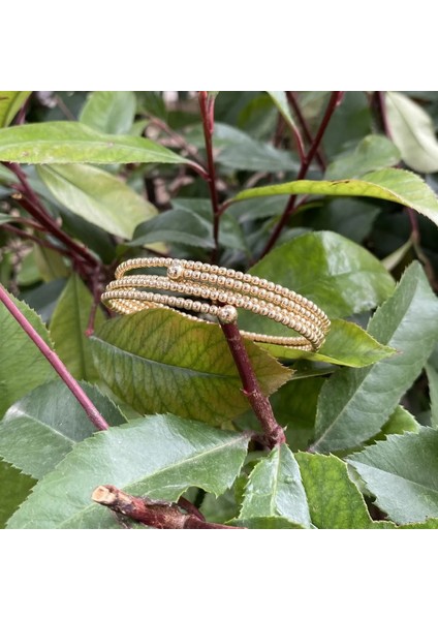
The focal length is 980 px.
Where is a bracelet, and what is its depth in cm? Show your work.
Location: (219, 295)
Edge pixels: (116, 276), (329, 321)
Apparent span = √((329 − 116)² + (321 − 276)²) = 218 px
Actual span ≈ 6.2 cm
Distance from the camera = focal length × actual span ÷ apparent span = 980 × 6.2 ÷ 218 = 27.9 cm
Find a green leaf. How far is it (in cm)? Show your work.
Location: (134, 470)
Edge pixels: (8, 522), (246, 437)
Apparent span = √((246 − 8)² + (522 − 437)²) = 253 px
Actual span ≈ 6.7 cm
Distance from the camera = focal length × actual span ÷ apparent span = 980 × 6.7 ÷ 253 = 26.0 cm
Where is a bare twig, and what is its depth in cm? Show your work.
Location: (211, 163)
Edge pixels: (205, 91), (215, 260)
Apparent span = √((215 − 205)² + (260 − 91)²) = 169 px
Actual span ≈ 6.1 cm
Distance from the camera = focal length × actual span ÷ apparent span = 980 × 6.1 ÷ 169 = 35.4 cm
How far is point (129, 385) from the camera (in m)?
0.30
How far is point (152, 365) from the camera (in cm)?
29.4
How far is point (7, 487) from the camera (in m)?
0.30
